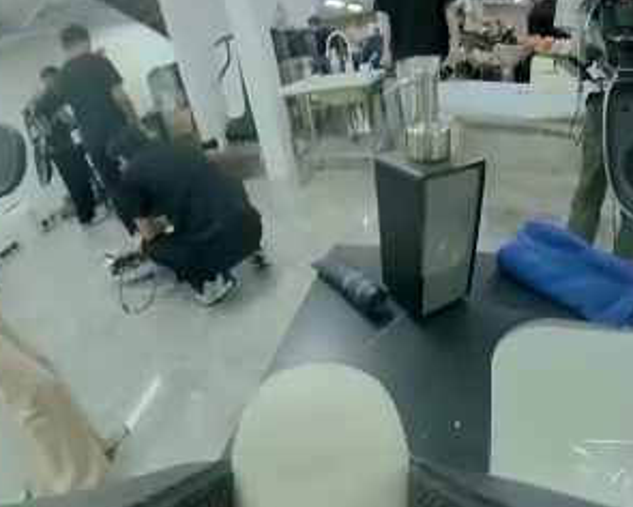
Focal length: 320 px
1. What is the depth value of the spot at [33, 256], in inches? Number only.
126.3
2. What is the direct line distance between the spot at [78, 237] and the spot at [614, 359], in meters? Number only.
4.241
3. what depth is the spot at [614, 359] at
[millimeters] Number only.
208
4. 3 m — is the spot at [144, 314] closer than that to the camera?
yes
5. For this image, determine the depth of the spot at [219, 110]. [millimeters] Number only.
3560
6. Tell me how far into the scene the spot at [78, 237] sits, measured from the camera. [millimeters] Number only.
3247
